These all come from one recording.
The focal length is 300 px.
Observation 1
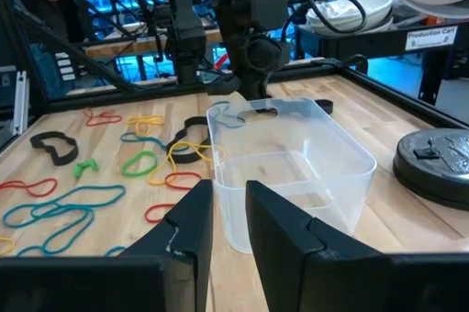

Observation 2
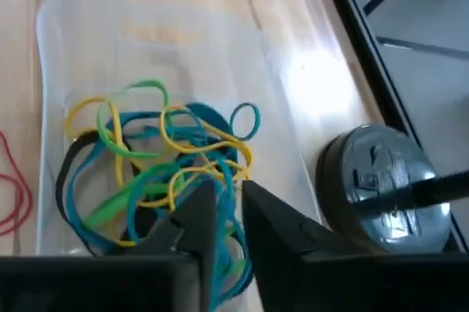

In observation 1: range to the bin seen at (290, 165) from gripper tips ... 30.9 cm
